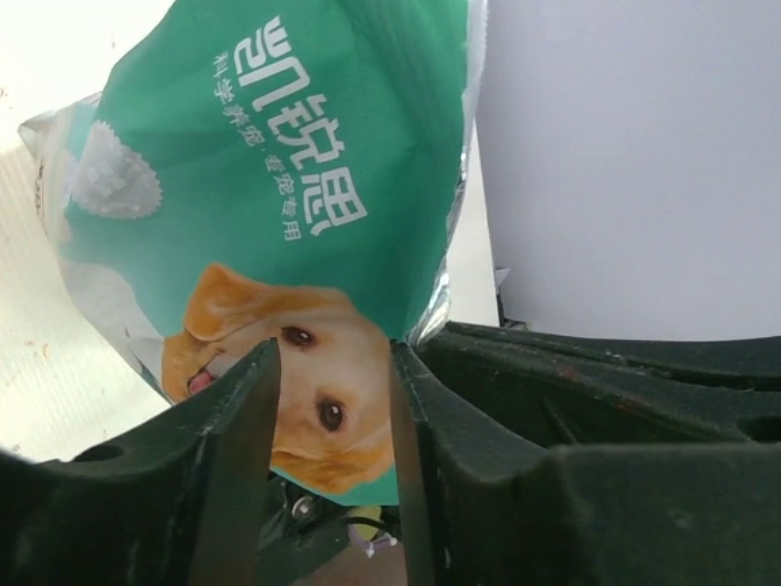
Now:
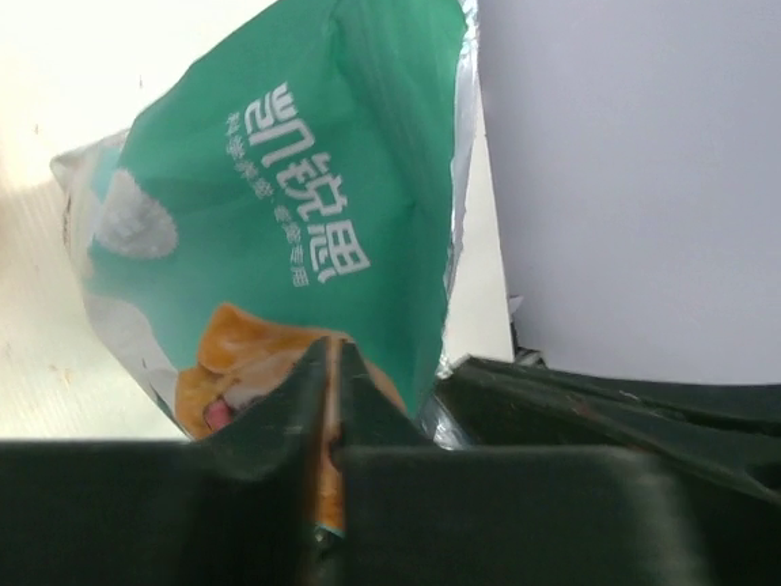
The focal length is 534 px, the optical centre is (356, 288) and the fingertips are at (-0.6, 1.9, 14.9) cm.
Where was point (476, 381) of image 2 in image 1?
[457, 347]
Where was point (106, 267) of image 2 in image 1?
[85, 230]
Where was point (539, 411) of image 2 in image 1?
[523, 375]
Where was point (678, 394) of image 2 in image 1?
[663, 353]
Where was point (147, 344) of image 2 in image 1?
[130, 311]
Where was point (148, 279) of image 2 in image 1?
[130, 241]
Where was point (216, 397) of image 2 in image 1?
[199, 369]
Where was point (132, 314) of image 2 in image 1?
[113, 280]
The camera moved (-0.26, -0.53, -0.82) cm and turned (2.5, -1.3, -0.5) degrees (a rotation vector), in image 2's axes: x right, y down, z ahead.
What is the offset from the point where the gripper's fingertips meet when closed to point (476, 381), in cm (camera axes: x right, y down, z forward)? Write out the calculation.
Same point in image 1: (457, 347)
Lens distortion: small
With the camera's turn undone = (457, 347) rotated by (-2.5, 1.3, 0.5) degrees = (470, 372)
Shift in y = 372 − 381 = -9 px, too small to triangulate
Estimated depth ≈ 15.0 cm
Right of the camera = (x − centre x) × depth / focal length = (476 − 356) × 15.0 / 534 = 3.4 cm
Down from the camera = (y − centre y) × depth / focal length = (381 − 288) × 15.0 / 534 = 2.6 cm
From the fingertips = (right, down, depth) − fingertips = (3.4, 2.6, 15.0) − (-0.6, 1.9, 14.9) = (4.0, 0.7, 0.1) cm
Would the fingertips close on that exact spot? maybe
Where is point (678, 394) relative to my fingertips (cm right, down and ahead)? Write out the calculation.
Same point in image 1: (663, 353)
Lens distortion: too large to triangulate
Estimated depth ≈ 13.4 cm
Right of the camera = (x − centre x) × depth / focal length = (678 − 356) × 13.4 / 534 = 8.1 cm
Down from the camera = (y − centre y) × depth / focal length = (394 − 288) × 13.4 / 534 = 2.7 cm
From the fingertips = (right, down, depth) − fingertips = (8.1, 2.7, 13.4) − (-0.6, 1.9, 14.9) = (8.7, 0.8, -1.5) cm
Would the fingertips close on that exact spot? no
